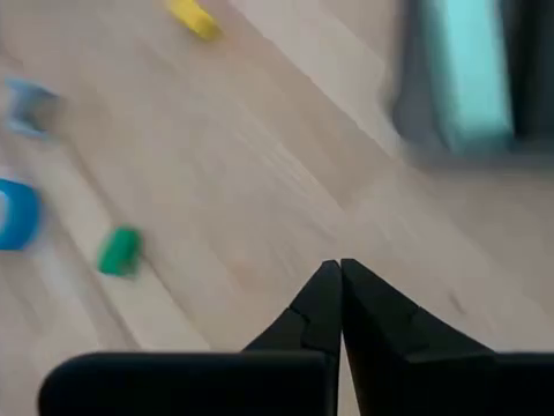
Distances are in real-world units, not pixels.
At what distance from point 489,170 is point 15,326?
39.9cm

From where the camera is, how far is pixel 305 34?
284 millimetres

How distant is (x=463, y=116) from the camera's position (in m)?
0.197

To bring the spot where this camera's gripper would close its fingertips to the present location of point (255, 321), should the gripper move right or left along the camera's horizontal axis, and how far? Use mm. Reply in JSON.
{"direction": "left", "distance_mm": 32}

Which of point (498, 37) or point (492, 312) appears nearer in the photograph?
point (498, 37)

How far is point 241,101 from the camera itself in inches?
11.59

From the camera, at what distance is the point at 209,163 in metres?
0.296

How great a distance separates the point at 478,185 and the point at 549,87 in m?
0.068

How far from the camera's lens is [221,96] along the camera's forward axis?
30.1 cm

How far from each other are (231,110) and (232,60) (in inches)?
1.65

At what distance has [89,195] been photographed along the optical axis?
33.1 centimetres

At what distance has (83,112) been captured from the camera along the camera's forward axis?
0.346 m

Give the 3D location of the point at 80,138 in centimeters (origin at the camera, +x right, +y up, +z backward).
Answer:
(-17.5, 6.2, -34.3)

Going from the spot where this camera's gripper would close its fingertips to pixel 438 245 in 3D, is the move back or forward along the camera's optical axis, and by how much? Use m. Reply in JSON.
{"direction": "forward", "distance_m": 0.123}

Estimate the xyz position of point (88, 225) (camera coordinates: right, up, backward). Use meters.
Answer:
(-0.160, -0.015, -0.326)

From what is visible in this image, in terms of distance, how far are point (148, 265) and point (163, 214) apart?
0.042 m

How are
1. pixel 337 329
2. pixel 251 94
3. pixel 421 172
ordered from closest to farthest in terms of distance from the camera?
pixel 337 329 → pixel 421 172 → pixel 251 94

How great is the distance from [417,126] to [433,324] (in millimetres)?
208

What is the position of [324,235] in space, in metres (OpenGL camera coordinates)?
(0.034, -0.019, -0.257)

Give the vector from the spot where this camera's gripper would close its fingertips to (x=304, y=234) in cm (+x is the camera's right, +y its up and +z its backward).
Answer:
(0.2, 0.1, -15.4)

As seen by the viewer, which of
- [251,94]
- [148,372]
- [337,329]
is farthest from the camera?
[251,94]

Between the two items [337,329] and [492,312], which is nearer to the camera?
[337,329]

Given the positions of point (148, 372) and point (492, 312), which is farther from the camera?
point (492, 312)

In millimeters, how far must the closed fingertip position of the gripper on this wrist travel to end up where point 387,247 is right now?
144

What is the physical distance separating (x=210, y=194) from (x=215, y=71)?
0.102 meters

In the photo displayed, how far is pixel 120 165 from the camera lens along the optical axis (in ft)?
1.064

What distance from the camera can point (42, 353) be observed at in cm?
32.2
